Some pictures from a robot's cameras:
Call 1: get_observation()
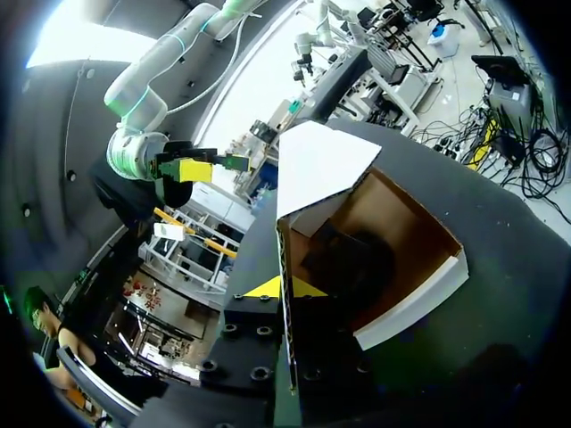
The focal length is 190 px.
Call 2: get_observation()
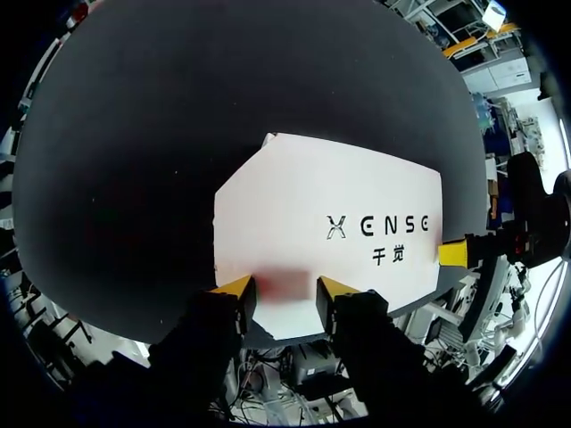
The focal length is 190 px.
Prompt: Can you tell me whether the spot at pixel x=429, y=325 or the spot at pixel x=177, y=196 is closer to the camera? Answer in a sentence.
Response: The spot at pixel x=177, y=196 is nearer.

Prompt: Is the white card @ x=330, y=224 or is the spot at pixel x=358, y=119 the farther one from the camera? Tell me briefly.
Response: The spot at pixel x=358, y=119.

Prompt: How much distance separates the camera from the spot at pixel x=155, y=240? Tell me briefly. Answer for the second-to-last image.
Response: Around 2.67 m.

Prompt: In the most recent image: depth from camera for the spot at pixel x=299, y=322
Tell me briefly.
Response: Close to 0.11 m.

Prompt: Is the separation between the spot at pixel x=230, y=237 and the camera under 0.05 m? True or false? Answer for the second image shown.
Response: False

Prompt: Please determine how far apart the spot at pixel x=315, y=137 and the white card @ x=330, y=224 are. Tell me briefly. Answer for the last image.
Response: Looks like 0.09 m.

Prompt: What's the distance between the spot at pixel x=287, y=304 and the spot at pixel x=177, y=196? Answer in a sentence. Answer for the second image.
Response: I'd say 0.12 m.

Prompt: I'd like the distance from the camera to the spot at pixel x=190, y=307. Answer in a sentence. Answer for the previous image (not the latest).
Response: The spot at pixel x=190, y=307 sits about 3.41 m away.

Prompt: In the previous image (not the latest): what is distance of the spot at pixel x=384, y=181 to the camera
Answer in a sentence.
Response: Its depth is about 0.19 m.

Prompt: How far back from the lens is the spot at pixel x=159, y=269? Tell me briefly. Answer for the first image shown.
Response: Close to 2.71 m.

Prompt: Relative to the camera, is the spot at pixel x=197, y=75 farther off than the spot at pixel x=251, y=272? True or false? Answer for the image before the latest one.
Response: True

